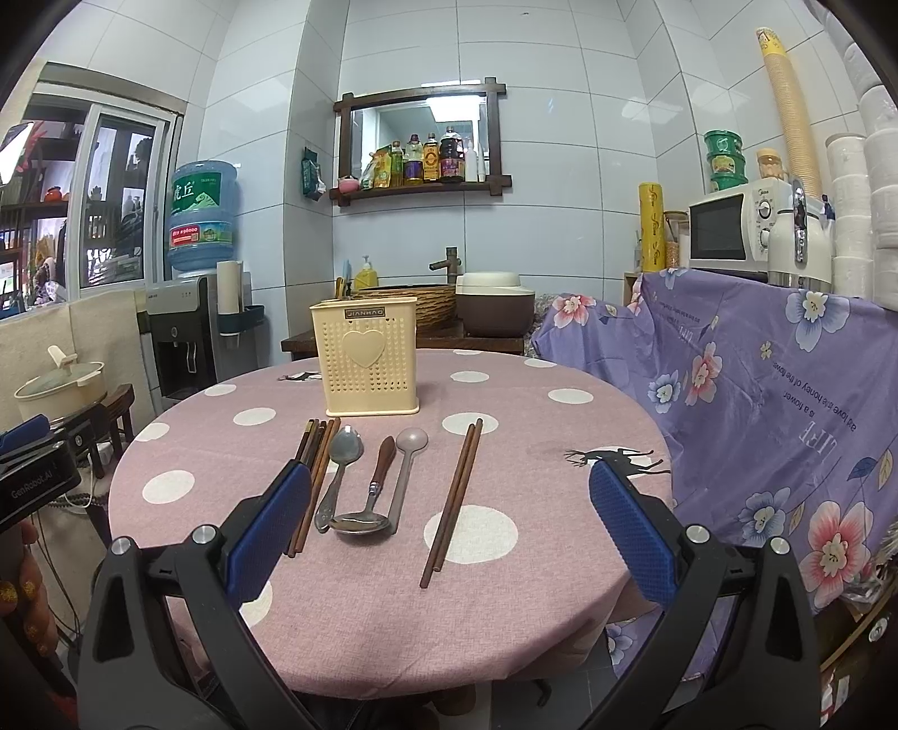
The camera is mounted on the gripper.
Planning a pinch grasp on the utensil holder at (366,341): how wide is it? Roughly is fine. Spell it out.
thirteen centimetres
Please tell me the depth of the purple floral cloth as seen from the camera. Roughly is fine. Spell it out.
seventy-one centimetres
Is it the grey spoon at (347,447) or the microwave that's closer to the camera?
the grey spoon
